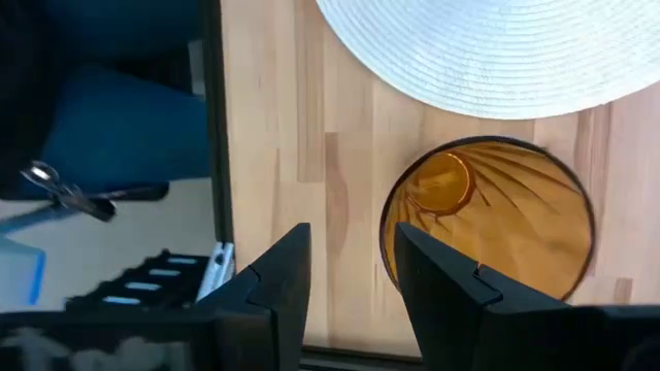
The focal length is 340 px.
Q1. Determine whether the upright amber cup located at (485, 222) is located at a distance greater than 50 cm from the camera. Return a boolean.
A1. false

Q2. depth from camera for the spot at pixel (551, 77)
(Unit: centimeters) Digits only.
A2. 26.5

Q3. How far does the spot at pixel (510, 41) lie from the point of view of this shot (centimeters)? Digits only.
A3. 26.7

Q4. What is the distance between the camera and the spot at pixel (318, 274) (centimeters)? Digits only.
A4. 33.7

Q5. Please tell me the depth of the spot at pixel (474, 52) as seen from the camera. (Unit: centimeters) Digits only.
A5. 27.3

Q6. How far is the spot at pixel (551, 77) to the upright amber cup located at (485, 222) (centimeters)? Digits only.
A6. 12.8

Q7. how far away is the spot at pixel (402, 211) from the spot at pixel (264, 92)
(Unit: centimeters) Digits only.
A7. 17.0

